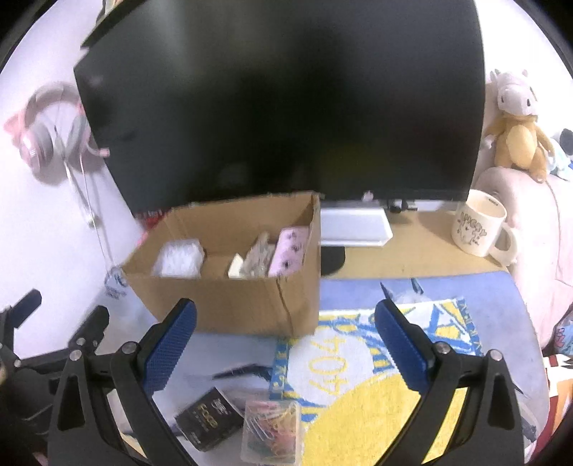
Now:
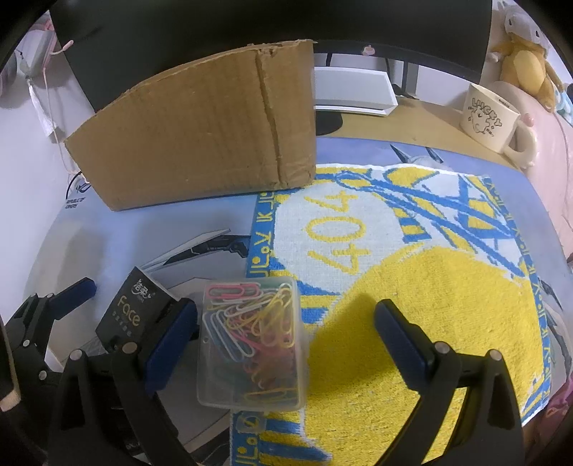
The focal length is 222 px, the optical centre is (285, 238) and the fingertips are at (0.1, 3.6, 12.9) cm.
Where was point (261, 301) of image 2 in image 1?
[279, 413]
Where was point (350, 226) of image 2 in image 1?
[337, 363]
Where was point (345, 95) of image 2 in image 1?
[349, 233]
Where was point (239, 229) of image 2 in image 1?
[264, 362]
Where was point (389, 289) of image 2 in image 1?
[357, 403]
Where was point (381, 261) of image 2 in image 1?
[355, 386]
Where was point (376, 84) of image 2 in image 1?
[374, 222]
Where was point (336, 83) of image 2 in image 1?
[341, 225]
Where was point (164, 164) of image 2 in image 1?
[211, 316]
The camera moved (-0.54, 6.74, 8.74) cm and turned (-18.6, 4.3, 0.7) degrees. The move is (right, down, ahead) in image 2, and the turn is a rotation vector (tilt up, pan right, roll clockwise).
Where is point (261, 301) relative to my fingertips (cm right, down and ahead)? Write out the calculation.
In image 1: (279, 413)
Lens distortion: too large to triangulate
Depth by eye ≈ 10.4 cm
Right of the camera = (x − centre x) × depth / focal length = (261 − 285) × 10.4 / 222 = -1.1 cm
Down from the camera = (y − centre y) × depth / focal length = (301 − 238) × 10.4 / 222 = 3.0 cm
Offset = (right, down, depth) − fingertips = (-1.1, 3.0, 10.4) − (0.1, 3.6, 12.9) = (-1.2, -0.6, -2.5) cm
Is that point where the fingertips would close? maybe
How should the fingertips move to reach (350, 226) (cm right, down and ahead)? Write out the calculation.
In image 1: (337, 363)
Lens distortion: too large to triangulate
Depth by eye ≈ 14.9 cm
Right of the camera = (x − centre x) × depth / focal length = (350 − 285) × 14.9 / 222 = 4.4 cm
Down from the camera = (y − centre y) × depth / focal length = (226 − 238) × 14.9 / 222 = -0.8 cm
Offset = (right, down, depth) − fingertips = (4.4, -0.8, 14.9) − (0.1, 3.6, 12.9) = (4.3, -4.4, 2.0) cm
Is that point where the fingertips would close? no
